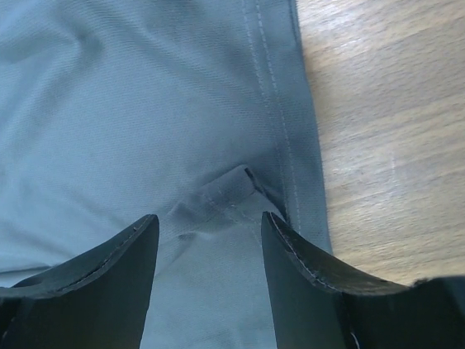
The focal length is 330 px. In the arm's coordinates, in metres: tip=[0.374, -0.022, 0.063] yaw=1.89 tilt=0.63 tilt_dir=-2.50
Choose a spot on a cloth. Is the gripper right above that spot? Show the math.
Cloth: pixel (118, 99)
Going straight down, the gripper lands at: (224, 197)
Gap right in the image ≈ -0.061 m
Gap up in the image ≈ 0.053 m
Image right, in the arm's axes = (cos(yaw), sin(yaw)) = (cos(1.89), sin(1.89)) = (-0.314, 0.949)
Image up, in the arm's axes = (-sin(yaw), cos(yaw)) = (-0.949, -0.314)
Move = gap right · image right + gap up · image up = -0.061 · (-0.314, 0.949) + 0.053 · (-0.949, -0.314) = (-0.031, -0.075) m
New position = tip + move = (0.374, -0.022) + (-0.031, -0.075) = (0.343, -0.097) m
Length of the move = √((-0.031)² + (-0.075)²) = 0.081 m
Lined up (within 0.02 m)? 0.081 ≥ 0.02, so no
